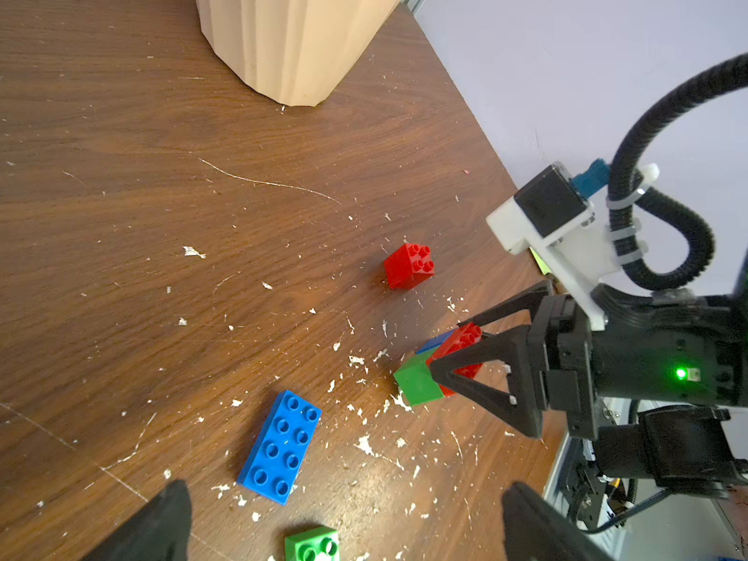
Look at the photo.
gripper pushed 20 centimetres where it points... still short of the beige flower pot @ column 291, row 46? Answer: Yes
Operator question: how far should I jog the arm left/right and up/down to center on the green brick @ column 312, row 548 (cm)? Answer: Shift 2.0 centimetres left and 13.4 centimetres down.
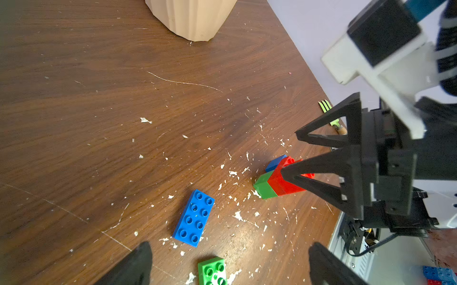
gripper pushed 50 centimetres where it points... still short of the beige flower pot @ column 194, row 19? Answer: No
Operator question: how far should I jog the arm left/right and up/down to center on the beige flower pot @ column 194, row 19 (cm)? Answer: Shift 6.2 centimetres left and 15.8 centimetres up.
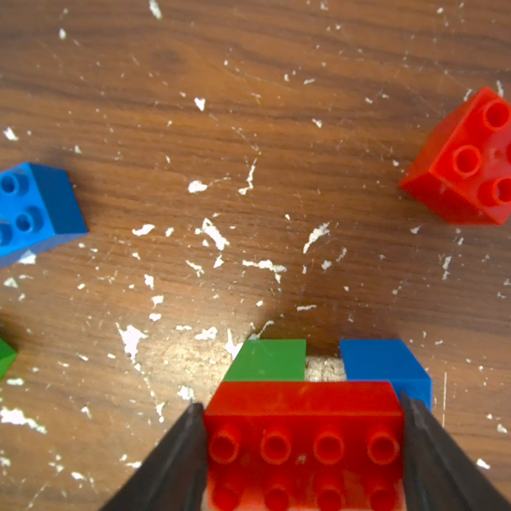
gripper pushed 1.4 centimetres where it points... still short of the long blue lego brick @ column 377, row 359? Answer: Yes
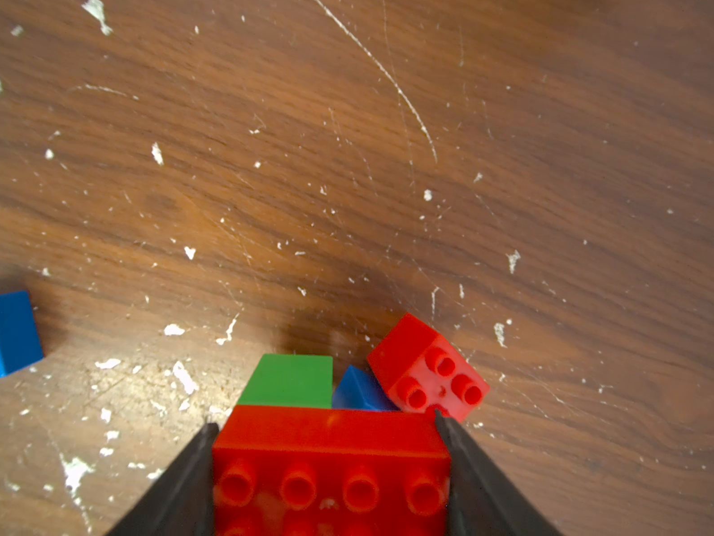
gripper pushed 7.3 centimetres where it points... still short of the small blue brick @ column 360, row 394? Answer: No
